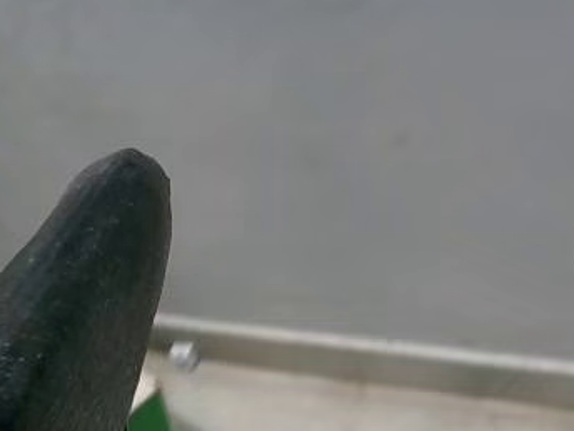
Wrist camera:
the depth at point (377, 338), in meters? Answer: 0.998 m
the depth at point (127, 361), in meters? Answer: 0.082 m
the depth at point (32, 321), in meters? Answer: 0.066 m
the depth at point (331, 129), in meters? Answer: 0.801 m
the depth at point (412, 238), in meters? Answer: 0.859 m
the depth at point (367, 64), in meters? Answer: 0.752 m
